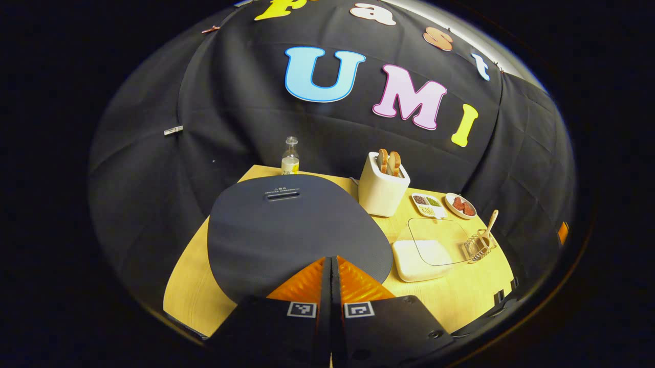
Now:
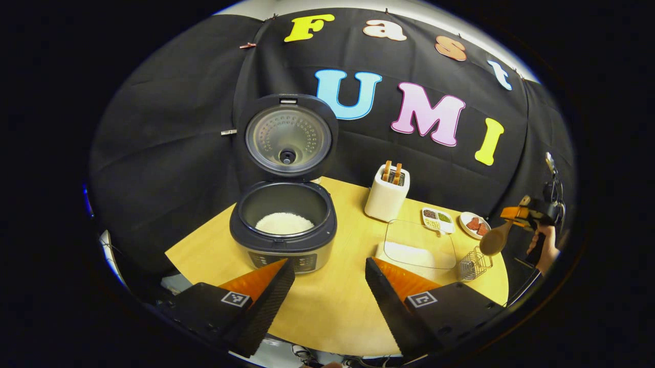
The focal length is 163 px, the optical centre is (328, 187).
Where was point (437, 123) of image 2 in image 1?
[419, 107]
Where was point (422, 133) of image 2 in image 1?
[405, 116]
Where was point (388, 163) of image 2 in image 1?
[383, 153]
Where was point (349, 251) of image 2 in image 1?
hidden
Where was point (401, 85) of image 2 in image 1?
[386, 67]
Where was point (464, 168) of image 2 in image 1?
[441, 150]
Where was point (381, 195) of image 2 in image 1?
[383, 190]
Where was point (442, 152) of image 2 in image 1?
[422, 135]
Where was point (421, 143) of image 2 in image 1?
[402, 127]
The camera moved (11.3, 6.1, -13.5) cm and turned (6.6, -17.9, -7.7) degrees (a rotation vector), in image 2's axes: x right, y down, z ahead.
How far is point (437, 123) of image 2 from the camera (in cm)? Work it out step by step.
Match in image 1: (419, 107)
Lens distortion: too large to triangulate
Depth ≈ 58.3 cm
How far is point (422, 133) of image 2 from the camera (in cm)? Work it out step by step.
Match in image 1: (405, 116)
Lens distortion: too large to triangulate
Depth ≈ 63.1 cm
